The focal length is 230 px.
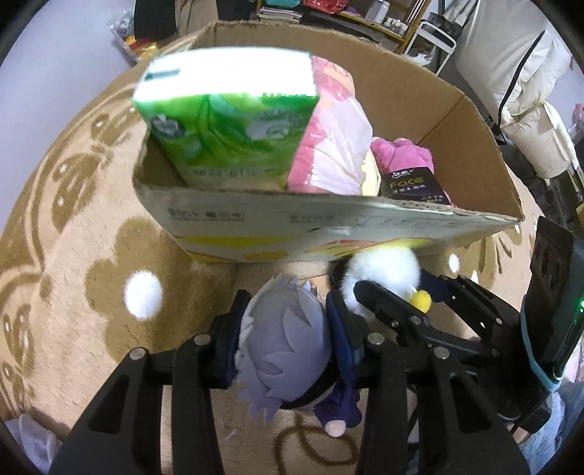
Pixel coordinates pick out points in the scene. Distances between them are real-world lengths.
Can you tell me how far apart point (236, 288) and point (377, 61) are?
21.0 centimetres

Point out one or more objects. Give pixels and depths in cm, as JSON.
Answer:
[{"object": "lavender-haired doll", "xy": [285, 351], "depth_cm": 7.8}]

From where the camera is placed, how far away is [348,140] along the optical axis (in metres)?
0.115

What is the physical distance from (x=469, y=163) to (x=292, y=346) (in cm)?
22.3

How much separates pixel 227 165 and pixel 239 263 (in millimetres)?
93

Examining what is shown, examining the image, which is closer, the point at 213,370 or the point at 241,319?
the point at 213,370

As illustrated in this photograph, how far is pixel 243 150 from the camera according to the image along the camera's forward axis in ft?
0.231

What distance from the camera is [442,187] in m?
0.199

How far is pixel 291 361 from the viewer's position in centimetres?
7.7

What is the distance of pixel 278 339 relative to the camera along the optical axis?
0.262 ft

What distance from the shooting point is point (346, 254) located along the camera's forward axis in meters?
0.145

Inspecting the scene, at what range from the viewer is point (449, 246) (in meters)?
0.162

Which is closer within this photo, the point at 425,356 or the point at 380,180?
the point at 425,356

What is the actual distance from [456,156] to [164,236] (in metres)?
0.280

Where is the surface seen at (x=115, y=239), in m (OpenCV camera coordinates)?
(-0.139, 0.001, 0.142)

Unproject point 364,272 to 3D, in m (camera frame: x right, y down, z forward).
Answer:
(0.046, 0.021, 0.132)

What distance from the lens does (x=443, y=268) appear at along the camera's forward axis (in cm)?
20.0

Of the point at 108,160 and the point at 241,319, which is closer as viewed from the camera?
the point at 241,319
